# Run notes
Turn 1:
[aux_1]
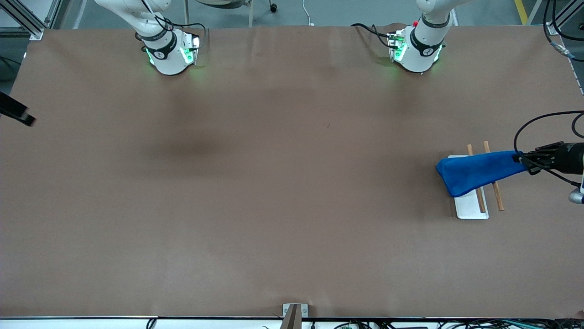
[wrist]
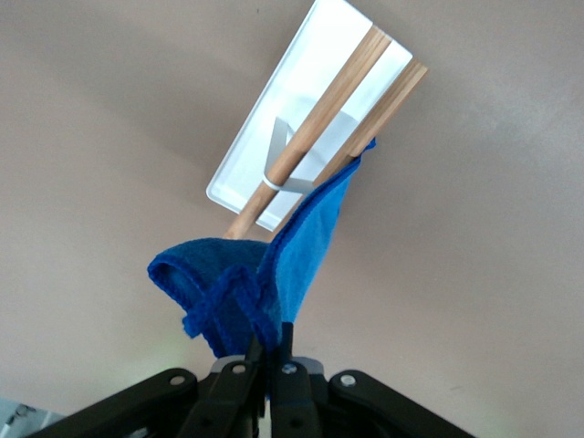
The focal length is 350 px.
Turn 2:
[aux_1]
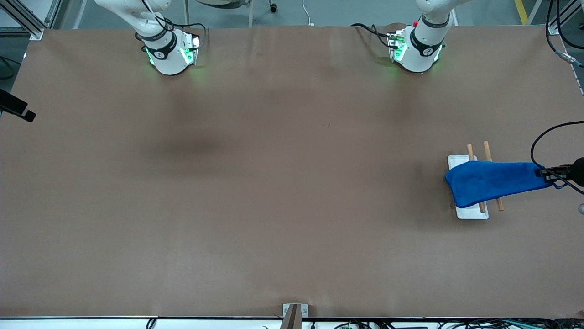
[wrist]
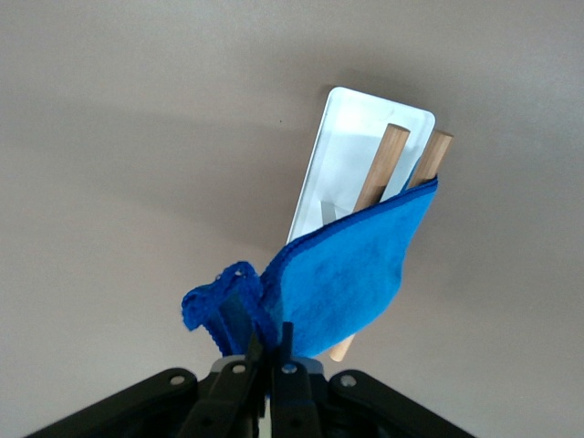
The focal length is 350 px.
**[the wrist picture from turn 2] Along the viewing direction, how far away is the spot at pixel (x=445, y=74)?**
about 0.330m

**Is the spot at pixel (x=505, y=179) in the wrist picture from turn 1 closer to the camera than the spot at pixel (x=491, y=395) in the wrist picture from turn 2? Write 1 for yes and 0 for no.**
1

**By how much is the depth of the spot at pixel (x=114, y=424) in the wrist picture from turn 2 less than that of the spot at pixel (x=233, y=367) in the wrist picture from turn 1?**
0.027m

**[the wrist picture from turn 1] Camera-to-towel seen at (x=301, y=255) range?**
about 0.202m

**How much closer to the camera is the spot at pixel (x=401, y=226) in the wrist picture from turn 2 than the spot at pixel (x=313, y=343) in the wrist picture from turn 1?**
0.329m

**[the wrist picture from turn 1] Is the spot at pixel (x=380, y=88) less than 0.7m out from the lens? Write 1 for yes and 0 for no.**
1

